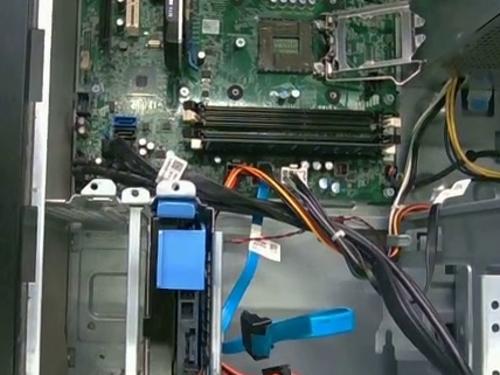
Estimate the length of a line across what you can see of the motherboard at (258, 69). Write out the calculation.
Physical size: about 23.3 cm
Opposite edges: (78, 65), (390, 73)
Size in the image = sqrt((390 - 78)^2 + (73 - 65)^2) = 312 px
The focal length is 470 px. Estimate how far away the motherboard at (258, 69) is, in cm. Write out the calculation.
Depth = focal length * physical size / size in the image = 470 * 23.3 / 312 = 35.1 cm
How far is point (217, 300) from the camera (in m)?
0.215
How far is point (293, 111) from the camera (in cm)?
34.2
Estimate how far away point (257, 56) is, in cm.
35.3
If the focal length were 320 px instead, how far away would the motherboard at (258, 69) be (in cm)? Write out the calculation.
Depth = focal length * physical size / size in the image = 320 * 23.3 / 312 = 23.9 cm
